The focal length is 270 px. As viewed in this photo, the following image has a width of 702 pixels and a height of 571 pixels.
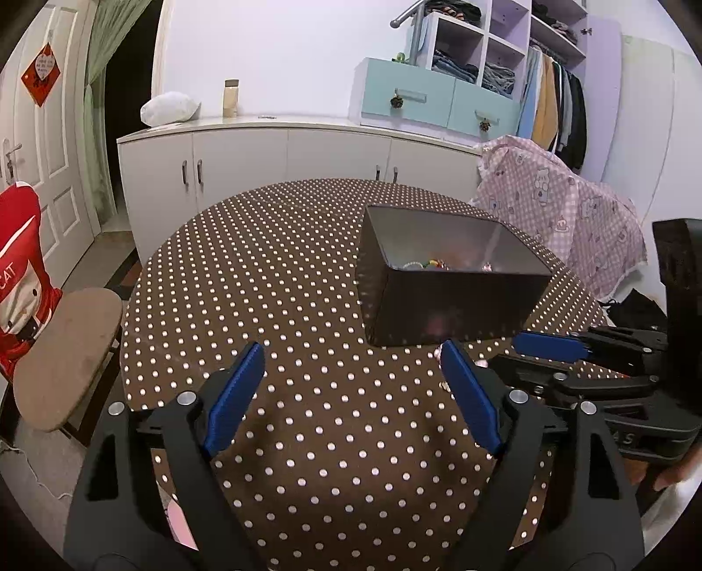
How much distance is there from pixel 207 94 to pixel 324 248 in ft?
4.541

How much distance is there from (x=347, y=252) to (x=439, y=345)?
0.138 meters

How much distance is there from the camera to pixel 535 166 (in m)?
0.759

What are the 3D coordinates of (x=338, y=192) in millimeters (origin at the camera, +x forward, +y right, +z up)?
(430, -24, 130)

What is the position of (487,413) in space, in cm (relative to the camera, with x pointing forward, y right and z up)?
(6.6, 4.1, -4.3)

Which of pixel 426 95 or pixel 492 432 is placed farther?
pixel 426 95

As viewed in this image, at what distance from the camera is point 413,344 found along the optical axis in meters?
0.189

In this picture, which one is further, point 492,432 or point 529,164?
point 529,164

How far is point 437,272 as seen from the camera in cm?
15.1

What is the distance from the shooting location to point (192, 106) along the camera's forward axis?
3.256ft

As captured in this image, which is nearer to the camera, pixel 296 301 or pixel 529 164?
pixel 296 301

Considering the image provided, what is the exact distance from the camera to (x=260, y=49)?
94.8 centimetres

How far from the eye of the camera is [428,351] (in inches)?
7.34

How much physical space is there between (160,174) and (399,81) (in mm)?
1018

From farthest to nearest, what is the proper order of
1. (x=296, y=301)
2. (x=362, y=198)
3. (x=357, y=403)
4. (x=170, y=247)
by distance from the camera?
(x=362, y=198)
(x=170, y=247)
(x=296, y=301)
(x=357, y=403)

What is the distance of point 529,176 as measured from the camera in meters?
0.799

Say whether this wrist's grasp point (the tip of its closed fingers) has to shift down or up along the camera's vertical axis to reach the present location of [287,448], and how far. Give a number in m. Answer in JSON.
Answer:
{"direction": "down", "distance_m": 0.057}

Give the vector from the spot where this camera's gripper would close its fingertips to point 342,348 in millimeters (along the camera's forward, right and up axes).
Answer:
(49, -7, -17)

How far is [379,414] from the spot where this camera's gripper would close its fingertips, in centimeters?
5.1

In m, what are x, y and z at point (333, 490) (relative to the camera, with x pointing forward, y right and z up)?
(0.101, -0.010, -0.107)

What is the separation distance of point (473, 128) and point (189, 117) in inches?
53.59

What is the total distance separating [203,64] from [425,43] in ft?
3.585

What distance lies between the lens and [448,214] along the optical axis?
231mm

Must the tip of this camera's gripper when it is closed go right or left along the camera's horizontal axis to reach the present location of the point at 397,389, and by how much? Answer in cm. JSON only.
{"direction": "right", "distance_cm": 2.8}

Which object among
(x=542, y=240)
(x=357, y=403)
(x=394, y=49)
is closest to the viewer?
(x=357, y=403)

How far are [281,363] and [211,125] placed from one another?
98.4 centimetres

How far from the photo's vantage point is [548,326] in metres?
0.220
